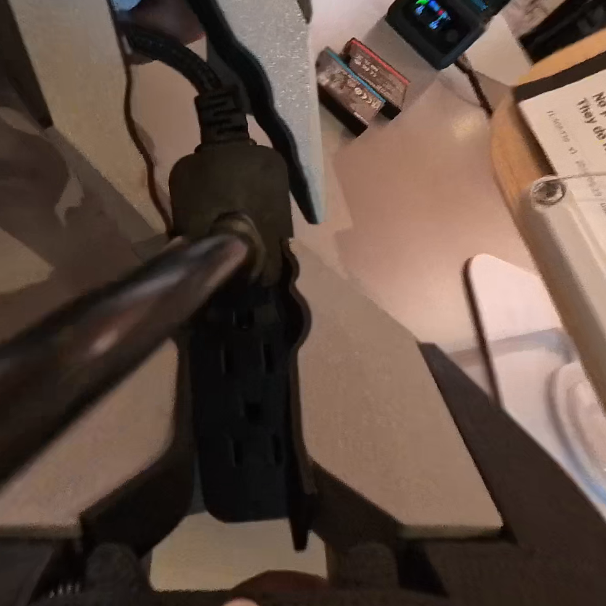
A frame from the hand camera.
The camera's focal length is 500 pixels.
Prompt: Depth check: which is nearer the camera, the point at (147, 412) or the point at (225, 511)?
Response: The point at (147, 412) is closer.

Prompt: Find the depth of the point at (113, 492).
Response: Maybe 6 centimeters.

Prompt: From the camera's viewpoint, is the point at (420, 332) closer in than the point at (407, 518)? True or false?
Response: False.

